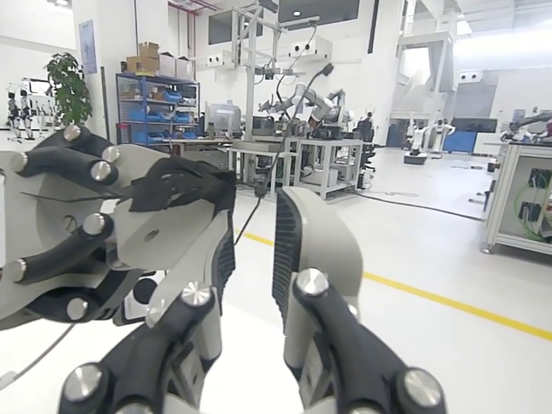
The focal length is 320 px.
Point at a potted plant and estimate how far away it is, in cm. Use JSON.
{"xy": [64, 71], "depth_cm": 451.0}
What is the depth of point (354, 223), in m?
3.27
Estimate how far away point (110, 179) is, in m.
0.12
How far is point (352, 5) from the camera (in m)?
5.99
